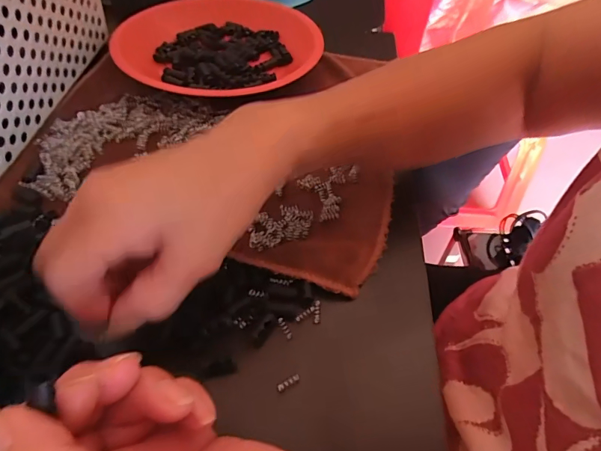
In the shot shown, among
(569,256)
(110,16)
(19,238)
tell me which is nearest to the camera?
(569,256)

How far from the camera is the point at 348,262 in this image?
27.7 centimetres

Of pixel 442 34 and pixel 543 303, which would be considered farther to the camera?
pixel 442 34

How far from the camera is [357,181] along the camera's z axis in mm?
322

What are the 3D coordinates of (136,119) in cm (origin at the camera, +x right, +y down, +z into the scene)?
(-14.0, -9.1, 36.0)

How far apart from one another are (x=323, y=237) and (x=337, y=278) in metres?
0.04

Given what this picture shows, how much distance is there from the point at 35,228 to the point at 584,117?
14.92 inches

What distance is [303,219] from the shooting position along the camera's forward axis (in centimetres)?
29.9

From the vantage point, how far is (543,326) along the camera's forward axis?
240mm

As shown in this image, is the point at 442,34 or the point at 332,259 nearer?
the point at 332,259

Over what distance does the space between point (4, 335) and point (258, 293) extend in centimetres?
14.3

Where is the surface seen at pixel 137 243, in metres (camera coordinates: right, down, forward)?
(-0.073, 0.008, 0.188)

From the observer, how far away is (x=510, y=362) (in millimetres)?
282

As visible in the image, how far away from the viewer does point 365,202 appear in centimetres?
31.4

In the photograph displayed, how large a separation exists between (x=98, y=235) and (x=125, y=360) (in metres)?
0.06

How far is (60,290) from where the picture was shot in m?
0.19

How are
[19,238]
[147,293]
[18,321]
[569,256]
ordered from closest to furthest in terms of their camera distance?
[147,293] < [569,256] < [18,321] < [19,238]

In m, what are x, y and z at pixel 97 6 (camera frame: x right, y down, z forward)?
(-0.201, -0.217, 0.415)

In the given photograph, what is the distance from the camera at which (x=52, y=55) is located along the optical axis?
358mm

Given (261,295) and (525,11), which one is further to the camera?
(525,11)

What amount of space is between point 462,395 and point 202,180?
24.7 cm

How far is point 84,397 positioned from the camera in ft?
0.48

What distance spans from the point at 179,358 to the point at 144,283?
0.06 metres
